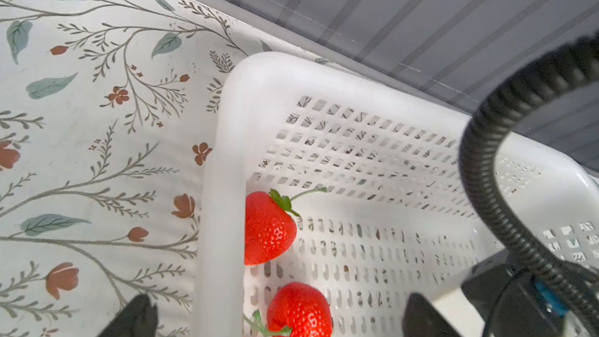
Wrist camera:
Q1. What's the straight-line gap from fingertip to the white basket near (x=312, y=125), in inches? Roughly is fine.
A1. 5

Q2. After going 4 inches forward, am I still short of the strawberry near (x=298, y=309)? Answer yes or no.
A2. No

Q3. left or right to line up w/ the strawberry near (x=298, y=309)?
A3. right

